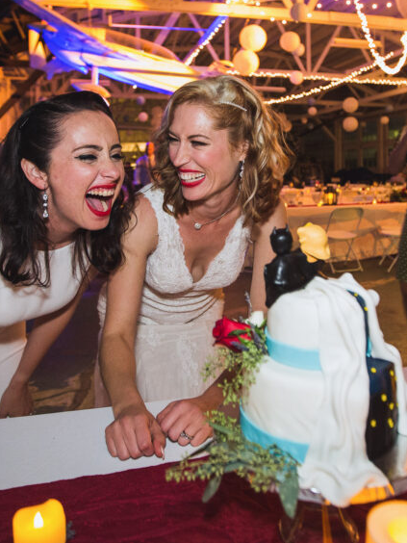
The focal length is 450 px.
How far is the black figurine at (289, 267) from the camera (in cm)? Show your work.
Edge pixels: (274, 229), (274, 302)
Actual size ≈ 11.8 cm
Apparent size = 302 - 229 = 73 px
Depth = focal length * actual size / apparent size = 450 * 11.8 / 73 = 72.7 cm
